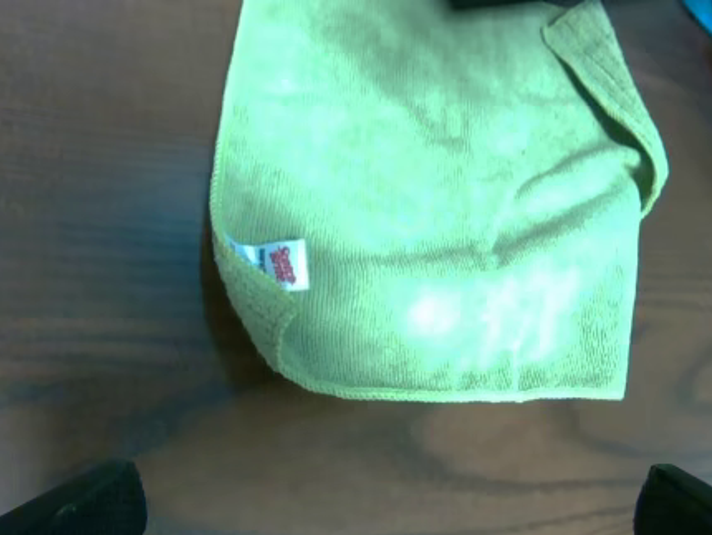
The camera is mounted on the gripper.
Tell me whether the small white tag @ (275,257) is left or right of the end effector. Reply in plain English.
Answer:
With the gripper as reference, the small white tag @ (275,257) sits to the left.
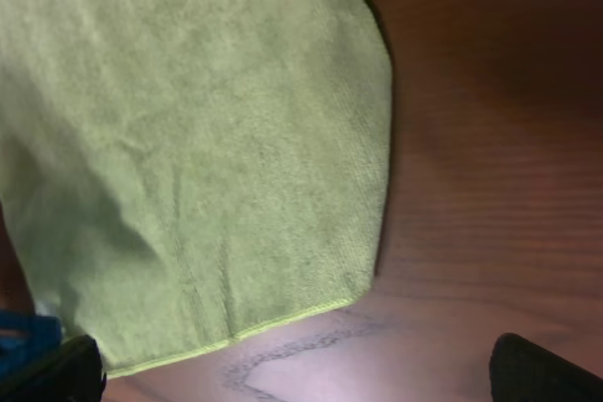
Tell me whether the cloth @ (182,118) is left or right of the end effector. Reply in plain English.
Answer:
With the gripper as reference, the cloth @ (182,118) sits to the left.
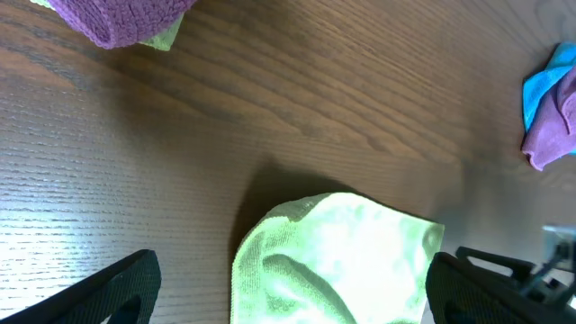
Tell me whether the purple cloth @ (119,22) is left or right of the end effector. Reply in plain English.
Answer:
With the gripper as reference, the purple cloth @ (119,22) sits to the left.
